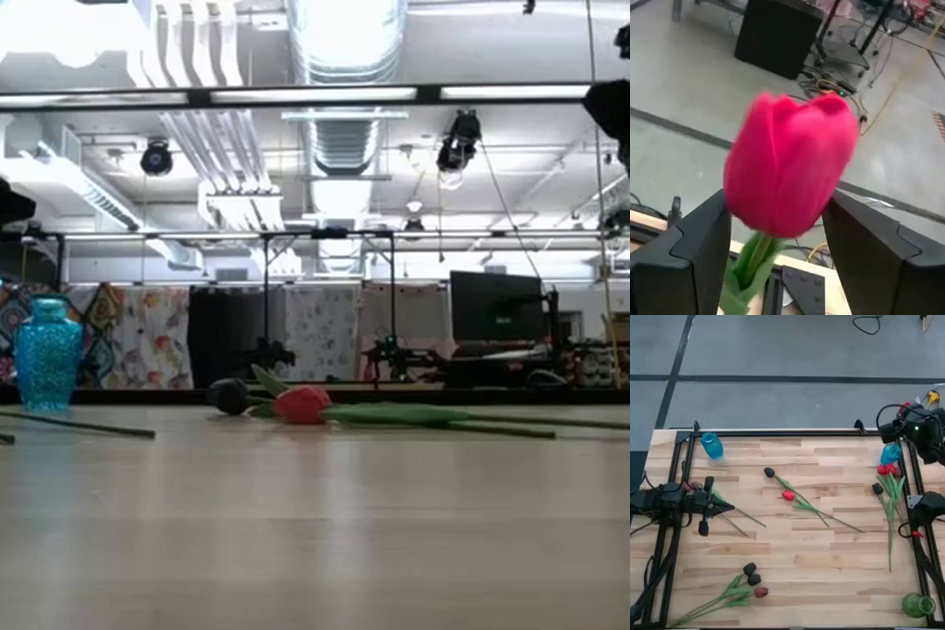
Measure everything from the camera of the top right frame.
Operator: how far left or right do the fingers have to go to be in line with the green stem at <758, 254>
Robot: Left by 0.010m.
